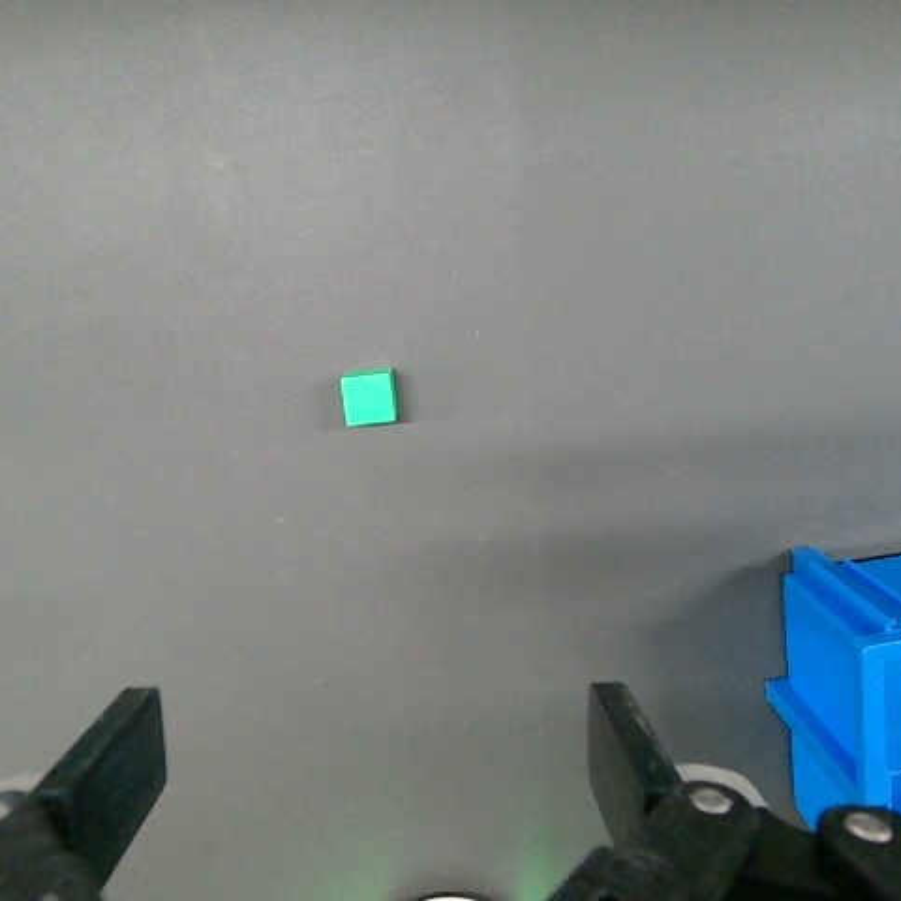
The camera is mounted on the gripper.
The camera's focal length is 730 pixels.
Prompt: gripper pushed 800 mm where it points... still short of the green cube?
Response: no

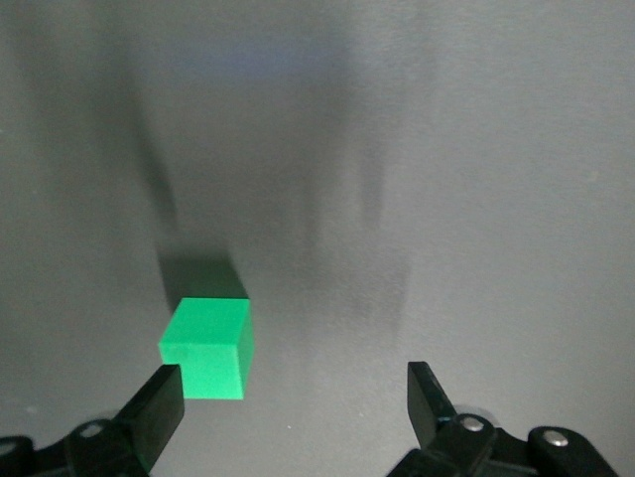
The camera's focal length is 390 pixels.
Prompt: gripper pushed 30 mm where it points... still short of the green cube?
Response: no

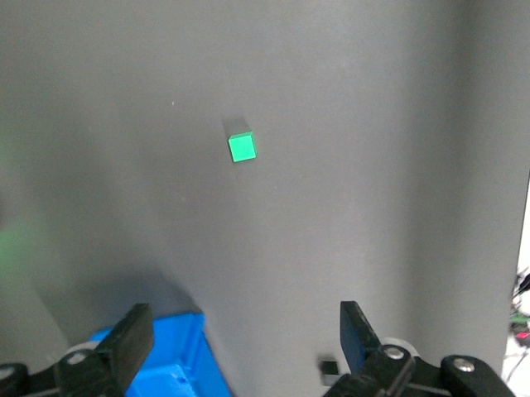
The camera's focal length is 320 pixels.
Prompt: gripper pushed 230 mm where it points... still short of the green cube?
Response: yes

